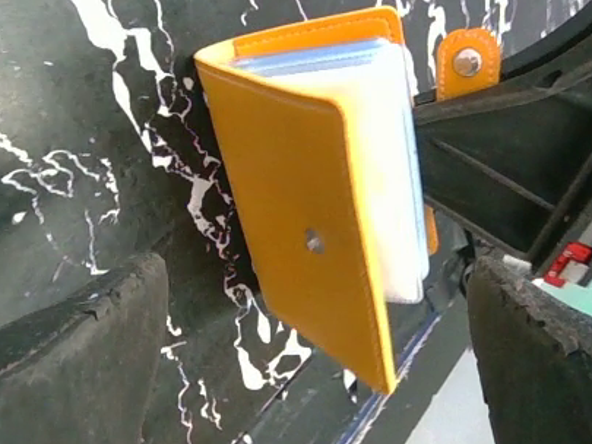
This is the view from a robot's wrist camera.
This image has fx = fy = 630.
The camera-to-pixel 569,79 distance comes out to 18.6 cm.
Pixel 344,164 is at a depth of 16.8 cm.
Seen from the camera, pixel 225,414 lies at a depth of 26.4 cm.
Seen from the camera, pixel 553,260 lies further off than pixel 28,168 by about 3.0 cm.
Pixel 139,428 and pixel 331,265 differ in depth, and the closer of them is pixel 139,428.
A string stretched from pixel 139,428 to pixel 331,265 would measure 8.6 cm.
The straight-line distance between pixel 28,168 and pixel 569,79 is 16.1 cm.
